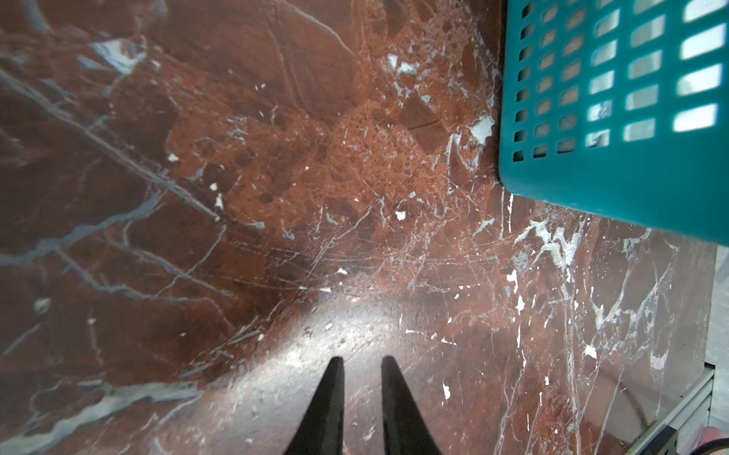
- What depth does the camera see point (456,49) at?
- I'd estimate 14.7 centimetres.
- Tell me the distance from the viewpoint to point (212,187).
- It's 9.9 centimetres away.
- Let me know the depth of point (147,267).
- The depth is 9.2 centimetres.
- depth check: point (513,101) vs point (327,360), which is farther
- Point (513,101) is further.
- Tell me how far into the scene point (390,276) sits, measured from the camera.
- 13.9 centimetres or so.
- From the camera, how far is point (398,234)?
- Close to 13.9 centimetres.
